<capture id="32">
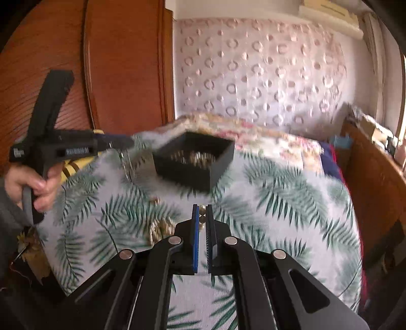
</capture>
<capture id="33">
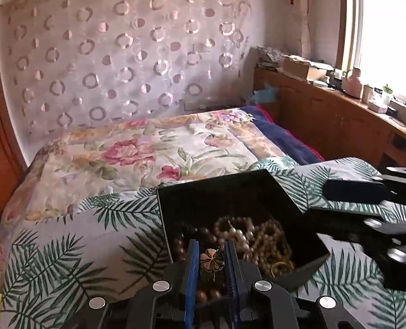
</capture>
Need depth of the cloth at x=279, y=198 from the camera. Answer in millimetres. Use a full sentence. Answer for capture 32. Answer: The range from the camera to the cloth at x=279, y=198 is 265 millimeters.
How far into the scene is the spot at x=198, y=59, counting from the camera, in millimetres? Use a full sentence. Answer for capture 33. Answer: The photo places the spot at x=198, y=59 at a depth of 1808 millimeters.
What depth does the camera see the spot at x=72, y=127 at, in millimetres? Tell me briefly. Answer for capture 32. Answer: The spot at x=72, y=127 sits 650 millimeters from the camera.
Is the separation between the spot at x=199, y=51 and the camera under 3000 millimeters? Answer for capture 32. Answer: Yes.
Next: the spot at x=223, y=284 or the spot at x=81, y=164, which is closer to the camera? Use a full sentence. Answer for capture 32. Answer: From the camera's viewpoint, the closer of the spot at x=223, y=284 and the spot at x=81, y=164 is the spot at x=223, y=284.
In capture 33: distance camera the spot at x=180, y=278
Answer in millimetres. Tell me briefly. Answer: The depth at the spot at x=180, y=278 is 81 millimeters.
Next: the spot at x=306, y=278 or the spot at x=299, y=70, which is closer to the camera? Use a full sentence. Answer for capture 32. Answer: The nearer to the camera, of the spot at x=306, y=278 and the spot at x=299, y=70, is the spot at x=306, y=278.
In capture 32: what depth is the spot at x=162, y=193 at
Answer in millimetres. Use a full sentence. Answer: The z-distance from the camera to the spot at x=162, y=193 is 285 millimeters.
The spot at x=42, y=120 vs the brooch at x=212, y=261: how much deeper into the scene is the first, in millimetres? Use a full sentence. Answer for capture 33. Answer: The front-to-back separation from the brooch at x=212, y=261 back to the spot at x=42, y=120 is 1405 millimeters.
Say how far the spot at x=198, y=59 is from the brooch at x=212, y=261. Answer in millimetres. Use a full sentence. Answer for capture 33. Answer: As the crow flies, the spot at x=198, y=59 to the brooch at x=212, y=261 is 1994 millimeters.
